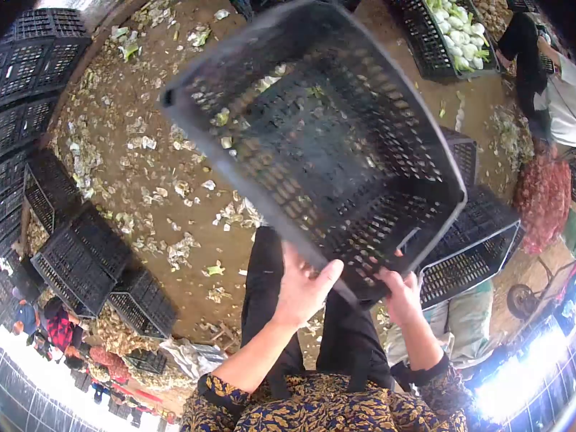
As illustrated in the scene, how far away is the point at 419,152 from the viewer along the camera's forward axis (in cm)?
36.0

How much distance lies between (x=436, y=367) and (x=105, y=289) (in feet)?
4.402

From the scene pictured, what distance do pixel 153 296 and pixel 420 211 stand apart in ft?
4.508

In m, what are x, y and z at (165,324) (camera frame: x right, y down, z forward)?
(-0.795, 0.696, 1.151)

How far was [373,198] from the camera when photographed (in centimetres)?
49.8

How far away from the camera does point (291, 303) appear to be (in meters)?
0.279

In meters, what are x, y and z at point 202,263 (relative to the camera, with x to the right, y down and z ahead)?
(-0.440, 0.244, 1.070)

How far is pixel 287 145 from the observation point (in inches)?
17.59

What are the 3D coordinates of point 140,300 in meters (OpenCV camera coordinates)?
(-0.851, 0.475, 0.998)

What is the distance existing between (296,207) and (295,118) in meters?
0.194

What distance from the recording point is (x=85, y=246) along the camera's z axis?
77.8cm

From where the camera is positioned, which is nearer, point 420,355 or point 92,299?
point 420,355

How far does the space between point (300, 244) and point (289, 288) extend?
0.195 m

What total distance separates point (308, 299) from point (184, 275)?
1051 millimetres

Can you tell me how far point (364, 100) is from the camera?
1.235ft

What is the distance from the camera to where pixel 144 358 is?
5.397 ft

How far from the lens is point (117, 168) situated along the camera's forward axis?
79.9 cm

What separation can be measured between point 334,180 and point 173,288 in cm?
115.1

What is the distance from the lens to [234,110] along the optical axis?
0.413 m
